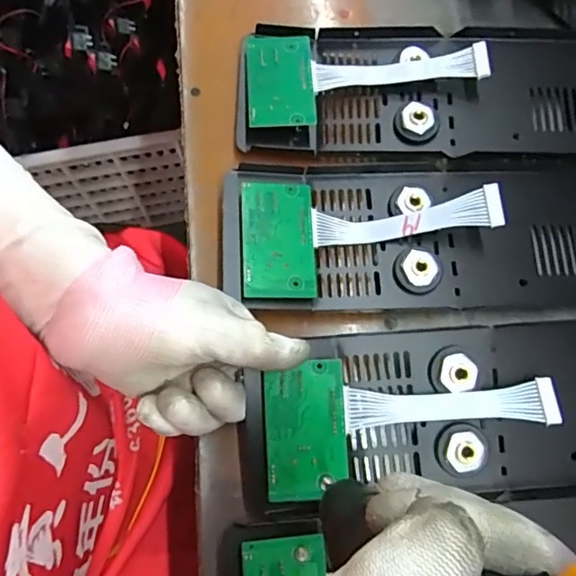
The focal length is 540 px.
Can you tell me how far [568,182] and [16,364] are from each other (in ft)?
1.146

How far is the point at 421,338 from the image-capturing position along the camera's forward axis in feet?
1.034

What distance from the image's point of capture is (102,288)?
0.833 ft

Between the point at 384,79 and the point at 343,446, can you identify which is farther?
the point at 384,79

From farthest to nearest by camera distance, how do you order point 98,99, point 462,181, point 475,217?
point 98,99, point 462,181, point 475,217

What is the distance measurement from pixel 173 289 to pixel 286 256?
0.086 meters

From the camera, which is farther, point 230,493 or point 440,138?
point 440,138

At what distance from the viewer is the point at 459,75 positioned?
1.192 ft

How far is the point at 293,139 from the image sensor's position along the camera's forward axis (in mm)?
368

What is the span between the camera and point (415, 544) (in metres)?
0.123

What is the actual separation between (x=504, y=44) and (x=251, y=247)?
242mm

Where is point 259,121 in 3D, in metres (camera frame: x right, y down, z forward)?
(-0.019, -0.110, 0.354)

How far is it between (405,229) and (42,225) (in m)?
0.210

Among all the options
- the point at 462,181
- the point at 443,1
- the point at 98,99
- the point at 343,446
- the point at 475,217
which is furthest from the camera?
the point at 98,99

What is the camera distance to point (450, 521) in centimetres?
12.3

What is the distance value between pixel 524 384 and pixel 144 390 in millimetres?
213

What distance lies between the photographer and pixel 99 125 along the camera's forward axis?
0.855m

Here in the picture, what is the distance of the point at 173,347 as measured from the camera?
259mm

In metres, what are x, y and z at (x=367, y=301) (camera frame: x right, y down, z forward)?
(0.049, 0.008, 0.335)

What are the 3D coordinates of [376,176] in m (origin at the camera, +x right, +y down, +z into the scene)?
(0.059, -0.075, 0.358)

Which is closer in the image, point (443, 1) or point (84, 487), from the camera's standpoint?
point (84, 487)

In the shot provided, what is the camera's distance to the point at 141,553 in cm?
44.0

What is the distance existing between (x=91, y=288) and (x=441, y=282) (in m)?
0.207
